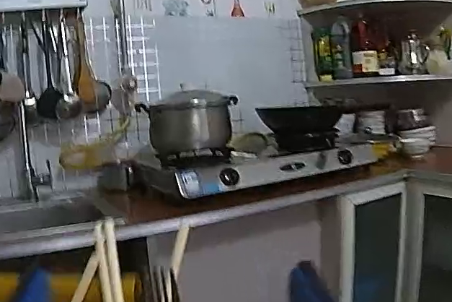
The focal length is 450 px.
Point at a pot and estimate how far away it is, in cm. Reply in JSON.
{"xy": [192, 121], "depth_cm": 122.7}
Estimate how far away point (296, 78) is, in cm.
183.6
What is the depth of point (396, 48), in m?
1.682
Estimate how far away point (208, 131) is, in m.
1.236
